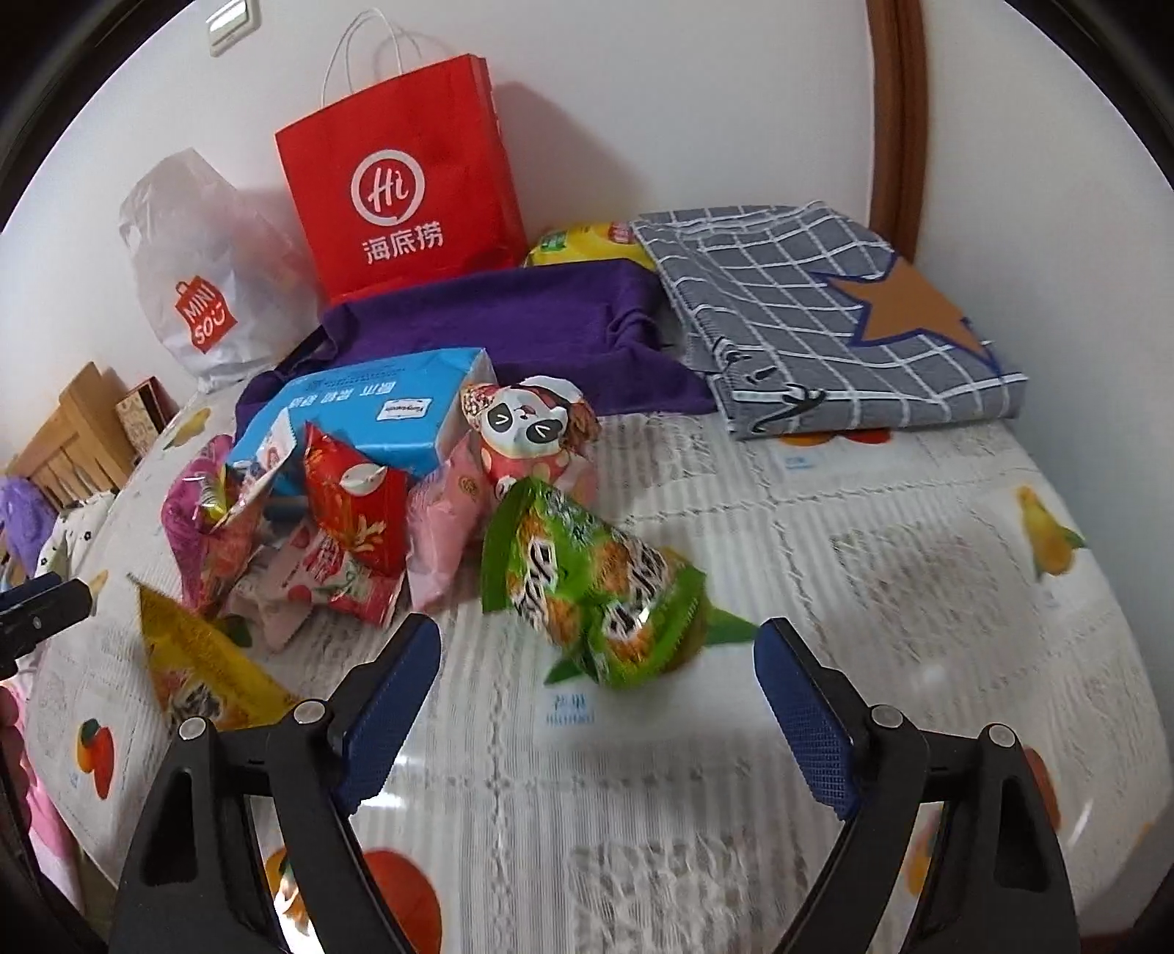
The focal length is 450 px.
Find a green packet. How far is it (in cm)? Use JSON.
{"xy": [588, 588], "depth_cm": 14.2}
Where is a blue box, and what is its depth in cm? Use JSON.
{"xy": [382, 404], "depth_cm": 20.0}
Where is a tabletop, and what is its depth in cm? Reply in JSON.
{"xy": [918, 529], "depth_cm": 18.4}
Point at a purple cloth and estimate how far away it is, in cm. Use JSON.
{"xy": [507, 323], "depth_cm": 37.6}
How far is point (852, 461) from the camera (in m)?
0.221
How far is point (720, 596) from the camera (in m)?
0.177
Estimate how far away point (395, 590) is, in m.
0.186
